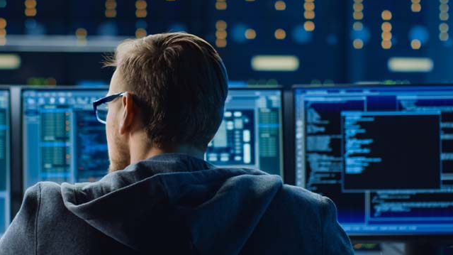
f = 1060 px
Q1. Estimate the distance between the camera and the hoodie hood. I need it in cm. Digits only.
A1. 151

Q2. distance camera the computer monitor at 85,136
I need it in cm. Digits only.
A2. 222

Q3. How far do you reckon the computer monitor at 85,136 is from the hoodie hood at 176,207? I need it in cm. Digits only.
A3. 74

